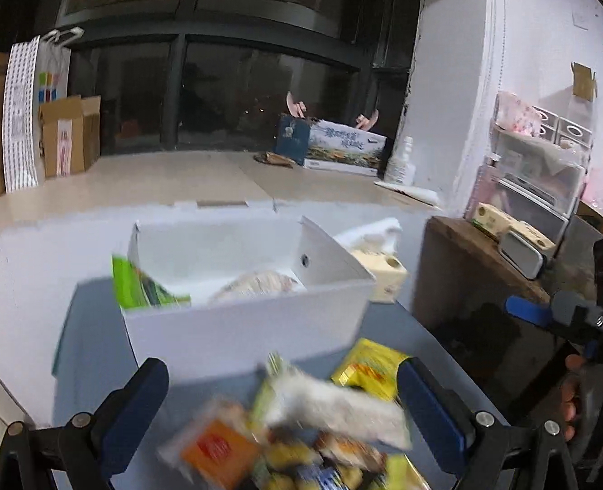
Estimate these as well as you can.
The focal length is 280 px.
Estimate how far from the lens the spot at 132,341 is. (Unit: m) Estimated at 0.215 m.
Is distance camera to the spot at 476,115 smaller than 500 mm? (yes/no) No.
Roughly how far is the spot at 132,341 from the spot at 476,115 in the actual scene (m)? Close to 0.917 m.
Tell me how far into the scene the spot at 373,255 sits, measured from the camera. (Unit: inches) Maybe 18.9 in.
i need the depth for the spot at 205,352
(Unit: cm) Looks like 26.2 cm.
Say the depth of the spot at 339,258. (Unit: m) 0.399 m.
